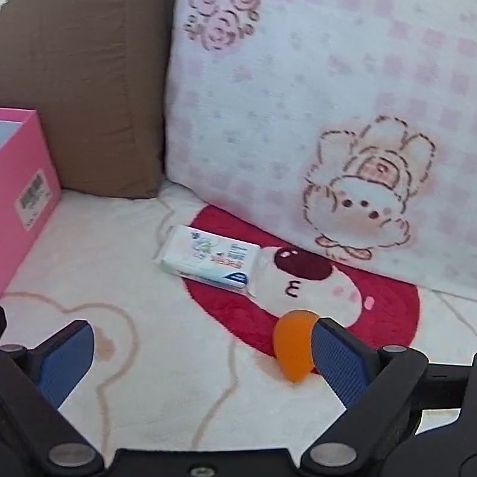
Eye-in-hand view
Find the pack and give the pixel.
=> (210, 257)
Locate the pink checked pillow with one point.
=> (413, 54)
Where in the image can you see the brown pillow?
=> (16, 12)
